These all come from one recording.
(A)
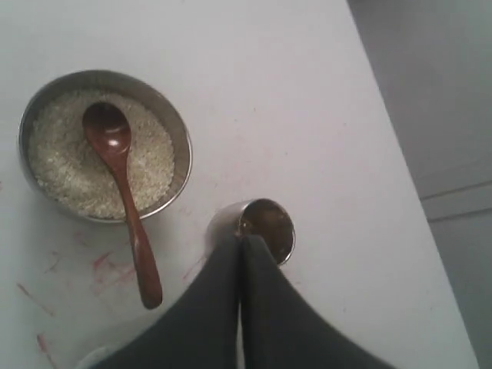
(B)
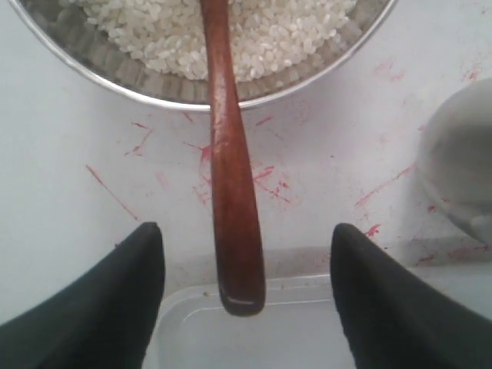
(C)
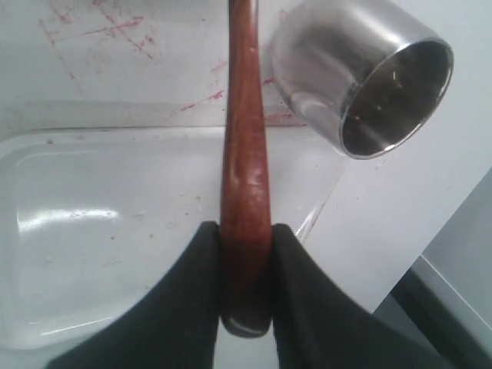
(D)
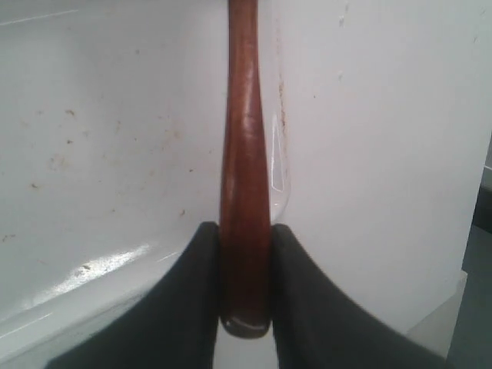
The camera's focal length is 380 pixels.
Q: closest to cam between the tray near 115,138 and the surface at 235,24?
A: surface at 235,24
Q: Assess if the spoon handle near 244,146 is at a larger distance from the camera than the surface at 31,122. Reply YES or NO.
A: NO
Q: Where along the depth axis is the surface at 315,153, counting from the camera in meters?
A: 0.320
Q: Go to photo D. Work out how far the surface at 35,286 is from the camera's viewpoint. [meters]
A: 0.224
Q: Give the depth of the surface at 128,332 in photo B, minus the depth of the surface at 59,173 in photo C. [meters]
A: -0.116
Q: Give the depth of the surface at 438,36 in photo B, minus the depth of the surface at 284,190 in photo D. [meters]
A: -0.122
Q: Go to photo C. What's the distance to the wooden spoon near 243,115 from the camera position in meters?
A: 0.110
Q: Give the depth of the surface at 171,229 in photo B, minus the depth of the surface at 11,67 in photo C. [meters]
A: 0.033
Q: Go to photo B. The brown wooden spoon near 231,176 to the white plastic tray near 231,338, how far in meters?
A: 0.132
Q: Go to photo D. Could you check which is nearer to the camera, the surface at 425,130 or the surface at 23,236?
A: surface at 23,236
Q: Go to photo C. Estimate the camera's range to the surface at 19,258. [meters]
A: 0.229
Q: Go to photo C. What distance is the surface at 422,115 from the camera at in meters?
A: 0.207
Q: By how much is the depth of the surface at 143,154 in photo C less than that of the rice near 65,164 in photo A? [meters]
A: 0.091
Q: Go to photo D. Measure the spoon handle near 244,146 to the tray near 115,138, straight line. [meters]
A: 0.138
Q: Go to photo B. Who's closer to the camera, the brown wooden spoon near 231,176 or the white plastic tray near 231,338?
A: brown wooden spoon
